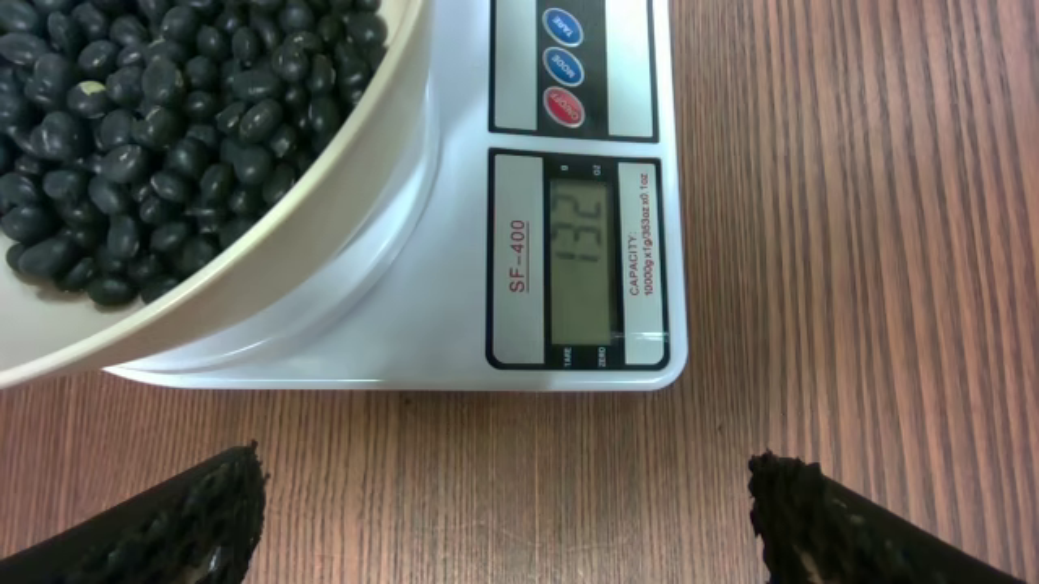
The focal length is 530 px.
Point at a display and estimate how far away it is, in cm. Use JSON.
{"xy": [582, 245], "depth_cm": 16.2}
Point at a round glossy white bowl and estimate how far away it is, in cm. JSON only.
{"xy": [52, 322], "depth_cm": 12.6}
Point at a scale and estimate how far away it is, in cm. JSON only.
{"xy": [504, 284], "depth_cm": 15.6}
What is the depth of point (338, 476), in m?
0.167
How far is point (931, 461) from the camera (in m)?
0.171
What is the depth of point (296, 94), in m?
0.129
